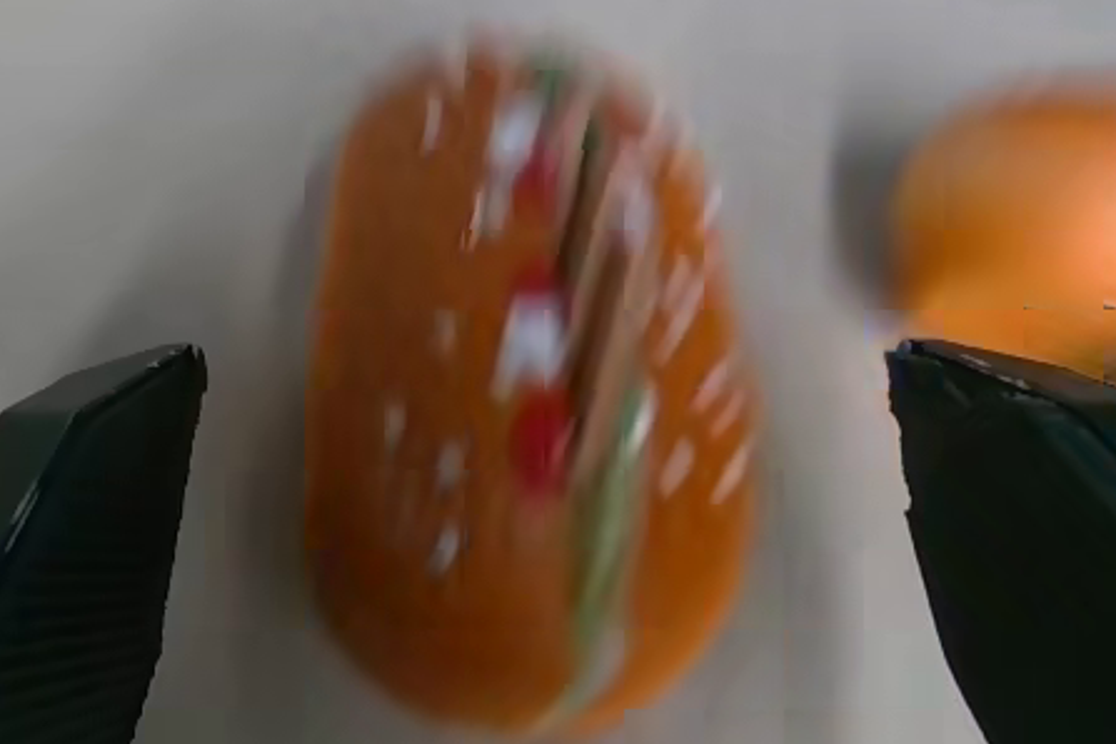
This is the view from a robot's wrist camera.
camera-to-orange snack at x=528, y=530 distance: 0.10 metres
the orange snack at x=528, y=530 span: 0.08 metres
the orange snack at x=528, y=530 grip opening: 0.05 metres
